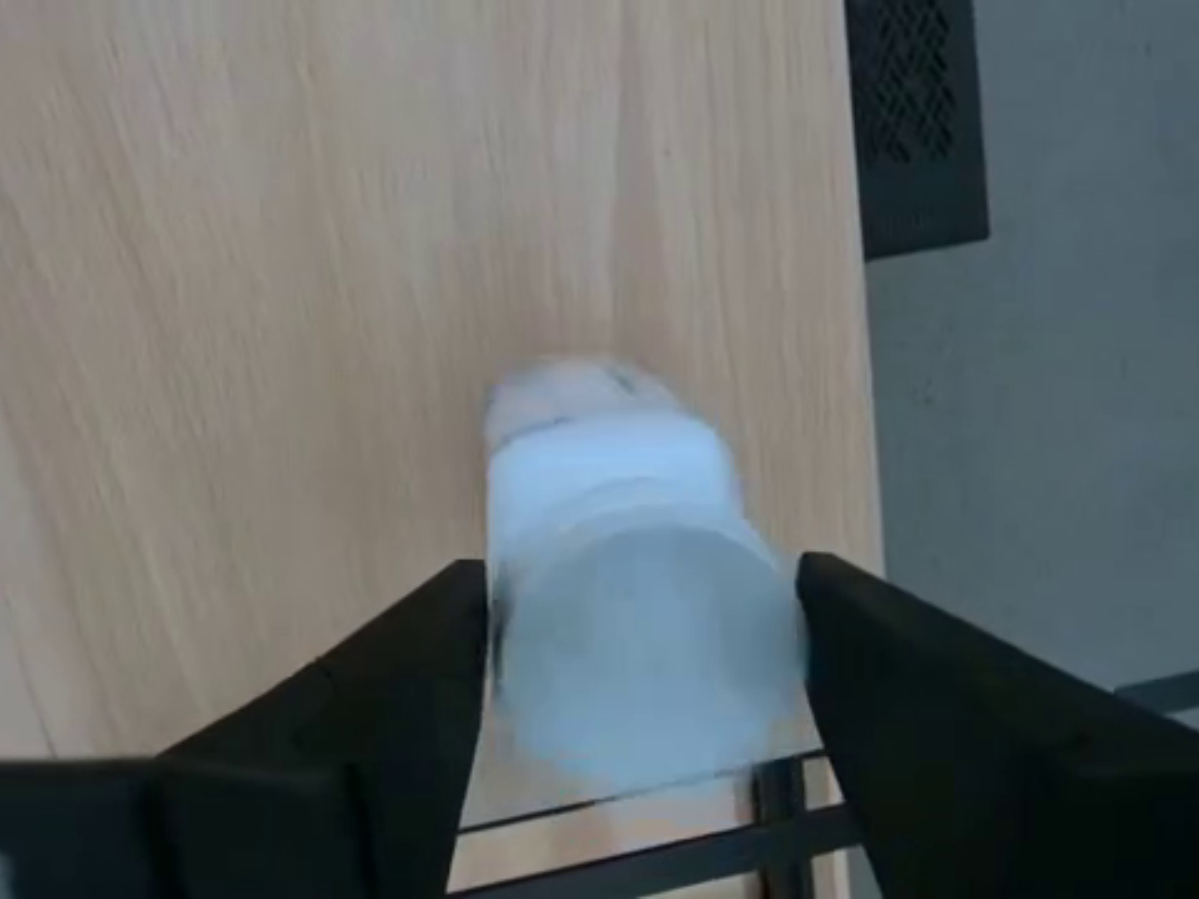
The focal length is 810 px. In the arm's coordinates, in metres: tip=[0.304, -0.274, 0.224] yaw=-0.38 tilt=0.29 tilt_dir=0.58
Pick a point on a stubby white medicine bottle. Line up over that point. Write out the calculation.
Stubby white medicine bottle: at (615, 588)
Going straight down, the gripper lands at: (639, 593)
Error right in the image ≈ -0.008 m
Error up in the image ≈ 0.006 m
Image right, in the arm's axes = (cos(yaw), sin(yaw)) = (cos(-0.38), sin(-0.38)) = (0.929, -0.371)
Image up, in the arm's axes = (-sin(yaw), cos(yaw)) = (0.371, 0.929)
Move = error right × image right + error up × image up = -0.008 × (0.929, -0.371) + 0.006 × (0.371, 0.929) = (-0.005, 0.009) m
Goal = tip + move = (0.304, -0.274) + (-0.005, 0.009) = (0.299, -0.265) m
Distance to move = √((-0.005)² + 0.009²) = 0.010 m
Already lined up (within 0.02 m)? 0.010 < 0.02, so yes
